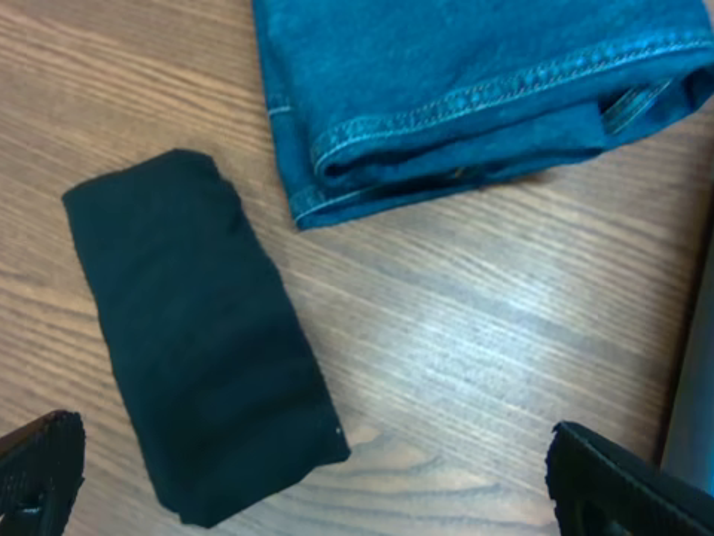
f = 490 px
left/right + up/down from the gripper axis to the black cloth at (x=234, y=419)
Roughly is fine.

Left: 4 centimetres, down: 10 centimetres

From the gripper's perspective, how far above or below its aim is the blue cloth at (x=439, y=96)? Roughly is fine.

Up: 5 centimetres

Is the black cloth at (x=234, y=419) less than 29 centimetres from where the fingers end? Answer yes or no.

Yes

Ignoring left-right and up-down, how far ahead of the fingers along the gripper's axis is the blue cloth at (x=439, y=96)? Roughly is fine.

16 centimetres

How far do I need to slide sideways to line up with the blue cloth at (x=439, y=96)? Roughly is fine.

Right: 6 centimetres

